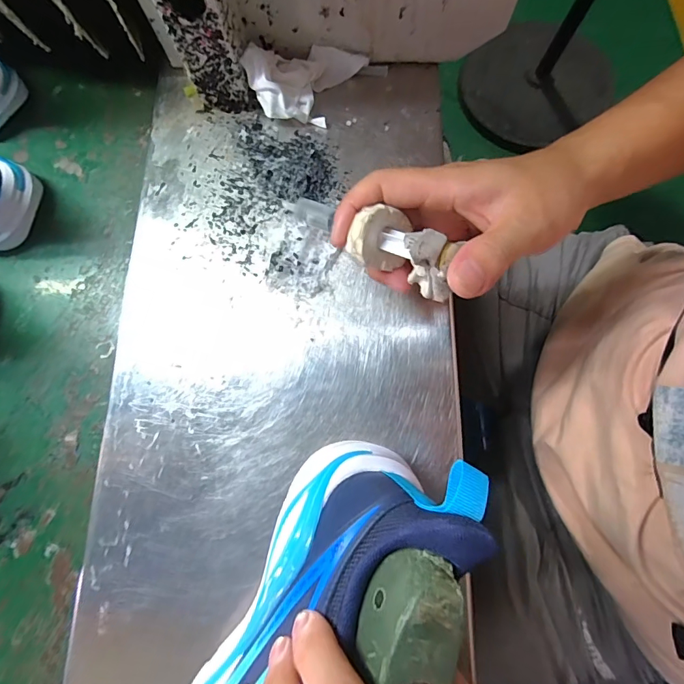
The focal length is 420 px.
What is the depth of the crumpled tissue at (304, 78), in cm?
32.5
